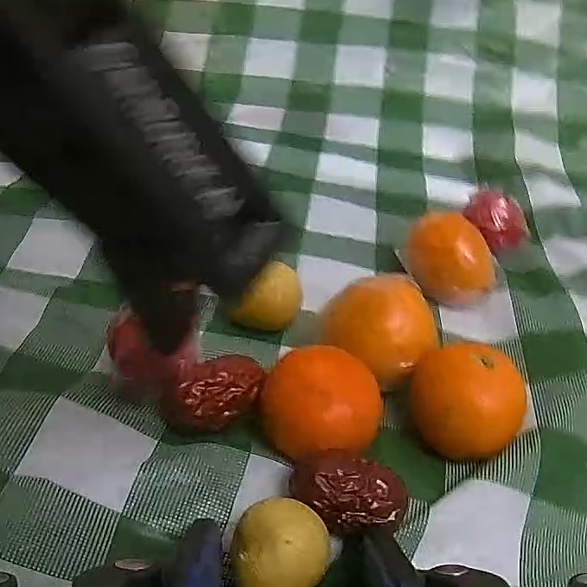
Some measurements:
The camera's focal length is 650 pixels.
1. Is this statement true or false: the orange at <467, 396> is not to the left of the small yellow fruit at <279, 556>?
True.
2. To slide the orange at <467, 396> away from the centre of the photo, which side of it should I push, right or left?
Left.
